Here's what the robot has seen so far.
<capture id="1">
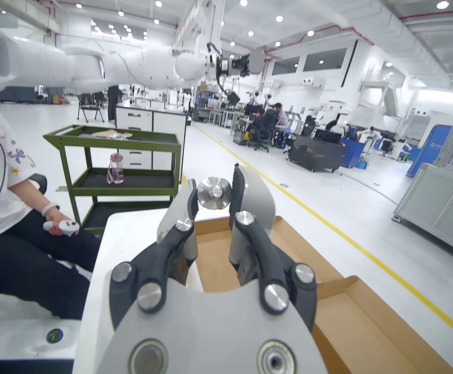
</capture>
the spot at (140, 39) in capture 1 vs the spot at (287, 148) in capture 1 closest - The spot at (287, 148) in capture 1.
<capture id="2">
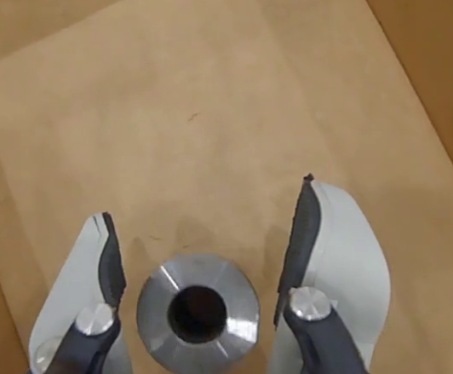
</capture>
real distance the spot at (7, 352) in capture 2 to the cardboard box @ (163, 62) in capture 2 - 0.14 meters.
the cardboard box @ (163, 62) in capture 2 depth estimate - 0.19 meters.
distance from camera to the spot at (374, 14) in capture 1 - 3.01 meters.
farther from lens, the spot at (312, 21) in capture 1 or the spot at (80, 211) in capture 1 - The spot at (312, 21) in capture 1.
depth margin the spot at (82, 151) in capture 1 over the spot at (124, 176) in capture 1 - 1.26 meters.
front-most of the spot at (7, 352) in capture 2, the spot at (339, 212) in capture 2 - The spot at (339, 212) in capture 2.
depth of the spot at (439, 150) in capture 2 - 0.17 meters.
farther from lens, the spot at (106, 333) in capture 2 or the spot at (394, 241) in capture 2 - The spot at (394, 241) in capture 2.
